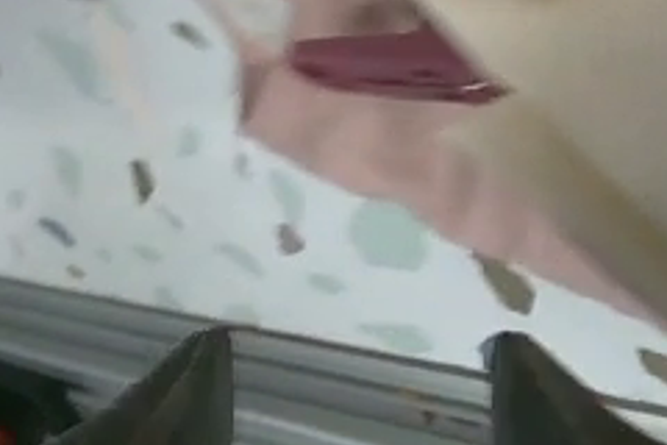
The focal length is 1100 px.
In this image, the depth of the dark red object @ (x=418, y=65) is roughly 16.7 cm.
